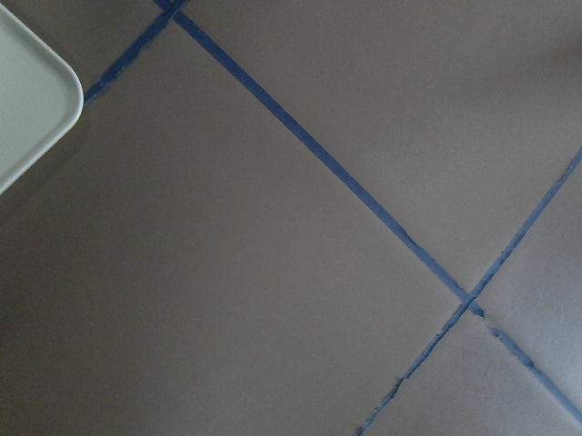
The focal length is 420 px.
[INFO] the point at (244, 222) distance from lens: 37.7 cm
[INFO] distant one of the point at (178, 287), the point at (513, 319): the point at (513, 319)
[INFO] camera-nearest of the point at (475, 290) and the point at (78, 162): the point at (78, 162)
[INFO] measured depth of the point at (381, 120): 40.3 cm
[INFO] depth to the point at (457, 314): 44.9 cm
